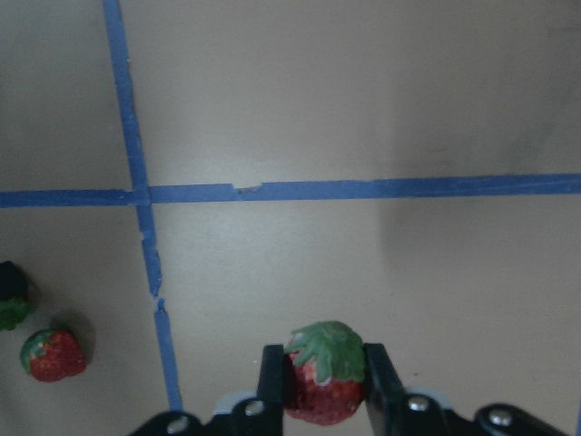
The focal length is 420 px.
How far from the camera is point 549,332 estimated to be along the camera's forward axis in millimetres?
220

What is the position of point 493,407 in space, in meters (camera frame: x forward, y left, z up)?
(0.109, -0.052, -0.049)

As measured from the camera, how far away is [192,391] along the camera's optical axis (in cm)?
27.0

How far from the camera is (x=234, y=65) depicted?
8.32 inches

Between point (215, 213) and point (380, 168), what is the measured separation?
9.2cm

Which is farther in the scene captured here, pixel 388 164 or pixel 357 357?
pixel 388 164

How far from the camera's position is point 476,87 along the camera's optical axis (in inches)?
7.69

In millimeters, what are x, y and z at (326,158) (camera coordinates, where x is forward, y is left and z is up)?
(216, -18, 31)

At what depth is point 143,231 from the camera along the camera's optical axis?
244 mm

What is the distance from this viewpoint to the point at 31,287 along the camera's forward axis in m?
0.270

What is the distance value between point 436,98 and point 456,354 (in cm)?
13.8

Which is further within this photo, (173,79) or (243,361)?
(243,361)

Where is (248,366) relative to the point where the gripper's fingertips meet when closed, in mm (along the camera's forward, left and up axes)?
(97, 39, -32)

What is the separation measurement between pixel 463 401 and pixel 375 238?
110mm

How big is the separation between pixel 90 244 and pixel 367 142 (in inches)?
6.81

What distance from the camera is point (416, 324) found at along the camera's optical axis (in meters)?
0.232

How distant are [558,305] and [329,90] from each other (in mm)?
161

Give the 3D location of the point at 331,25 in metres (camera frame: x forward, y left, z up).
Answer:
(0.199, -0.019, 0.091)

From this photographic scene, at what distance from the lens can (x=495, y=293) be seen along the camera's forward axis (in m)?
0.220

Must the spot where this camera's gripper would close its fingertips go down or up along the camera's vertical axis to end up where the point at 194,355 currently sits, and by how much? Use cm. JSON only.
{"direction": "down", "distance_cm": 2.7}

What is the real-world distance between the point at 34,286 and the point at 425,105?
257 millimetres

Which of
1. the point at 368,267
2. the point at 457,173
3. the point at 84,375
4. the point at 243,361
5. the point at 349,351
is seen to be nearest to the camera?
the point at 349,351

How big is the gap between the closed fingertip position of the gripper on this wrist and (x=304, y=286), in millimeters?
79

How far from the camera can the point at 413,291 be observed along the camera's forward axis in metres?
0.227

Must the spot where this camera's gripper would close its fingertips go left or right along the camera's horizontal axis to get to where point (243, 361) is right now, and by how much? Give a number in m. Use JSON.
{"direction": "left", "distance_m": 0.041}

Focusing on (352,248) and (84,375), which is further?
(84,375)

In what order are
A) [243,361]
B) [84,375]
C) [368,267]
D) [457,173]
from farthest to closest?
[84,375] > [243,361] > [368,267] > [457,173]
